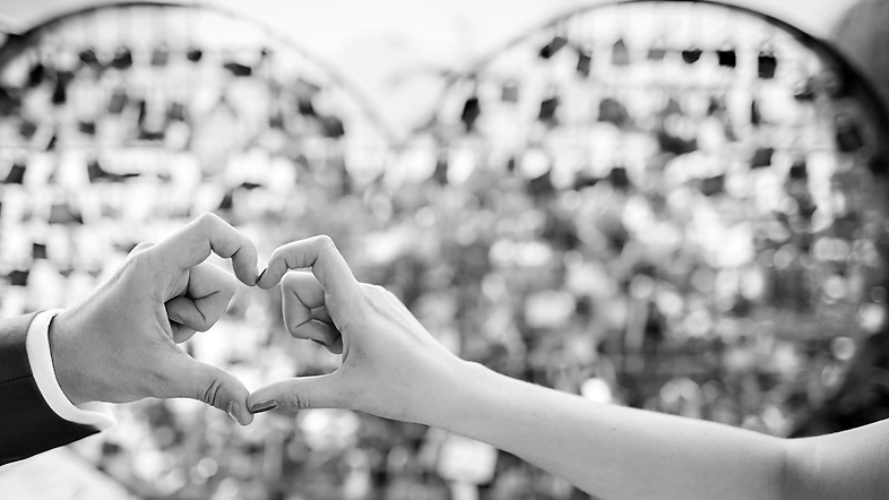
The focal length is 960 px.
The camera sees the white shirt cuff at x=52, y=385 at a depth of 61cm.
